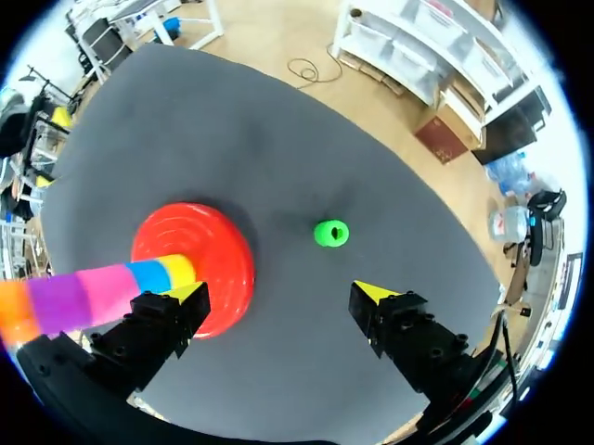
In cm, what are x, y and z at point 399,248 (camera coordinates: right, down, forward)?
(14.4, 4.1, 21.8)

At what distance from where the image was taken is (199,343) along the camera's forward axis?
209mm

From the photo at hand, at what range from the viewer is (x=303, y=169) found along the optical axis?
9.07 inches

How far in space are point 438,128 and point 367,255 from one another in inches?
43.49

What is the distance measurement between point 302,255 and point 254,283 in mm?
64

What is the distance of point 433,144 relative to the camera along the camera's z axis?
0.905 metres

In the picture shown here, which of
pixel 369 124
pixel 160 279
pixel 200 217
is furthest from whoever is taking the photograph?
pixel 369 124

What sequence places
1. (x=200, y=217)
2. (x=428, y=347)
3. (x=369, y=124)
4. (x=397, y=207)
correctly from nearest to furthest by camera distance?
(x=428, y=347) → (x=200, y=217) → (x=397, y=207) → (x=369, y=124)

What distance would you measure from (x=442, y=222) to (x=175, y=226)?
35.5 centimetres

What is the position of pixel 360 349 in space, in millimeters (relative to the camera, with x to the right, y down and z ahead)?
(100, 178, 206)

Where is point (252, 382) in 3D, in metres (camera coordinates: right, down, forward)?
(-0.047, 0.236, 0.202)

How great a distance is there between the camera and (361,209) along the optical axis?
0.224 meters

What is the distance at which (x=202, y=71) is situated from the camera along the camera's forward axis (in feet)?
0.827

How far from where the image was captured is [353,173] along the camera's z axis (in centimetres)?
22.9

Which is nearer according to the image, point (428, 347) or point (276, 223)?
point (428, 347)

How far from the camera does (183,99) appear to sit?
0.247 metres

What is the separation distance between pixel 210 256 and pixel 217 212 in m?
0.052

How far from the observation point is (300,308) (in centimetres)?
21.4

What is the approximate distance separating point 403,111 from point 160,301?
4.853 ft

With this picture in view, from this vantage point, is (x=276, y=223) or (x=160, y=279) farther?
(x=276, y=223)

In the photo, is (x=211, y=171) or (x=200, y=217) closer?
(x=200, y=217)

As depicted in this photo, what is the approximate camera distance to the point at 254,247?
0.728 feet

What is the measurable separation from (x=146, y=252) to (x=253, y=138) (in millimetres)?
202
